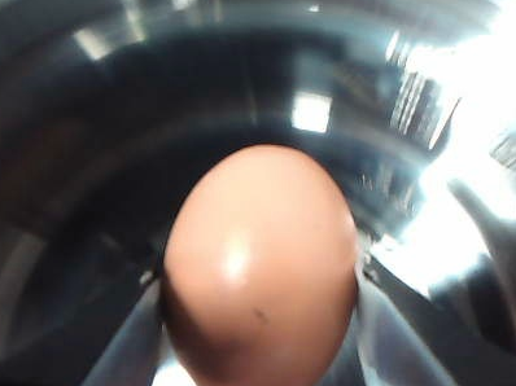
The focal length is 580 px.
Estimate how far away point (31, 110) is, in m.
0.20
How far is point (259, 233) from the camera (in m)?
0.11
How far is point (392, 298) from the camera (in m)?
0.11
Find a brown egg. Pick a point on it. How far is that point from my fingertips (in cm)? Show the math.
Where the fingertips would meet: at (260, 270), depth ≈ 13.4 cm
Brown egg: at (259, 285), depth ≈ 10.5 cm
Forward = object depth - fingertip depth = 10.5 - 13.4 = -2.9 cm
Right of the fingertips ≈ 0.0 cm
Down from the fingertips ≈ -0.3 cm
Total distance = √(forward² + right² + down²) = √((-2.9)² + 0.0² + (-0.3)²) = 2.9 cm
